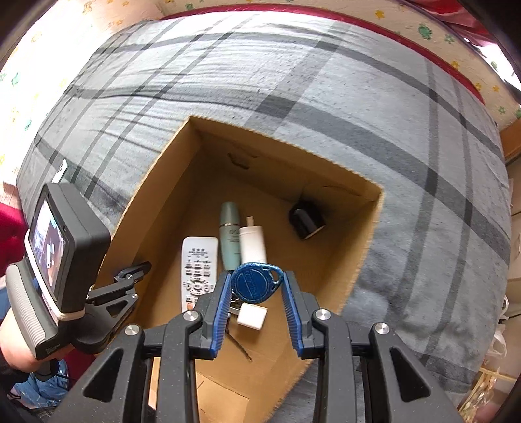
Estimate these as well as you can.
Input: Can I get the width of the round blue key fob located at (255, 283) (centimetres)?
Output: about 2.8 cm
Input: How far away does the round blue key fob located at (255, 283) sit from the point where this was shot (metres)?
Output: about 0.115 m
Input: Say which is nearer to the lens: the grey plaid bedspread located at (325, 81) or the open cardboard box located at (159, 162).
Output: the open cardboard box
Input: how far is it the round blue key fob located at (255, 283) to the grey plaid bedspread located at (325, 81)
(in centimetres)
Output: about 40.7 cm
